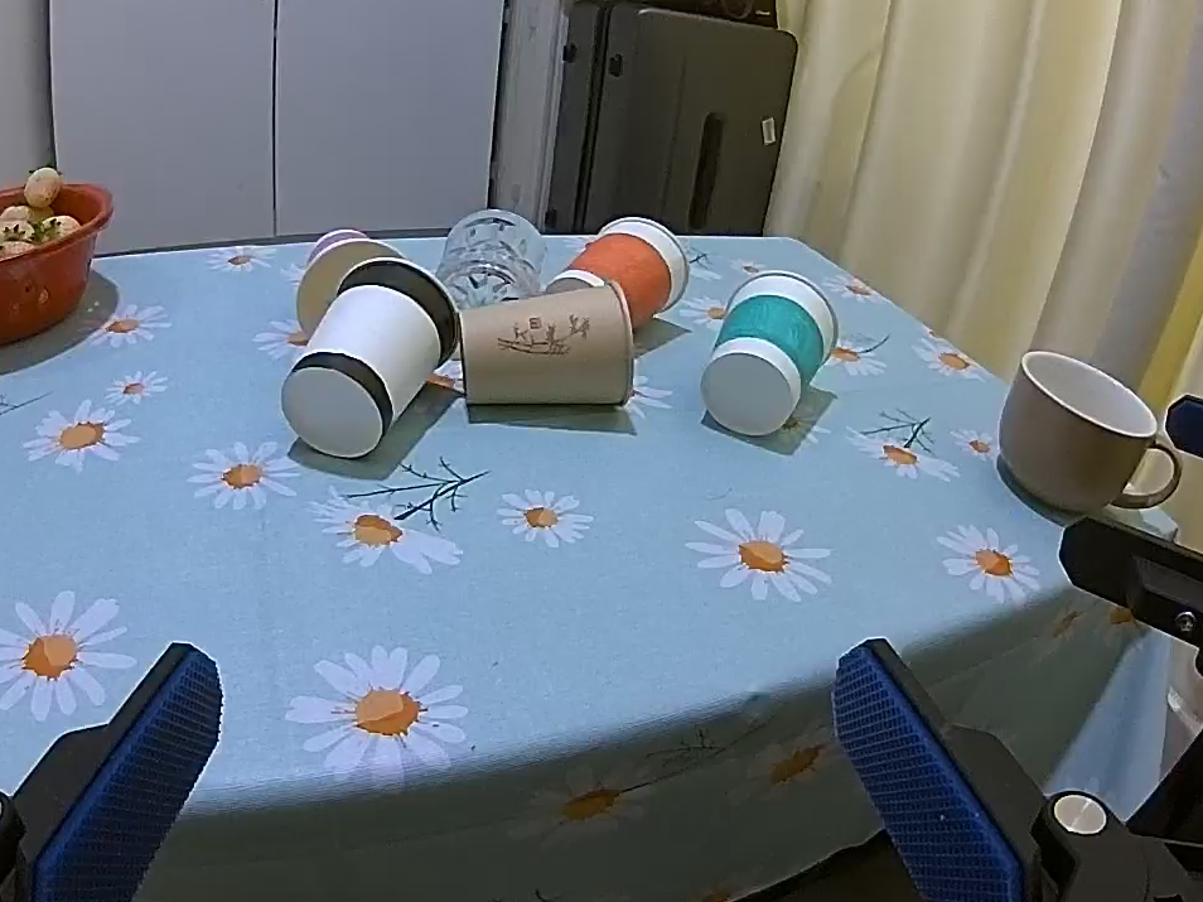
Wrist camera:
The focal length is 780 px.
What's the overall length of the brown paper cup at x=560, y=346?
Probably 89mm.
Does the beige mug at x=1078, y=430 or the light blue daisy cloth sit farther from the camera?
That's the beige mug.
For the brown paper cup at x=560, y=346, is its width over 28mm? (Y/N)
Y.
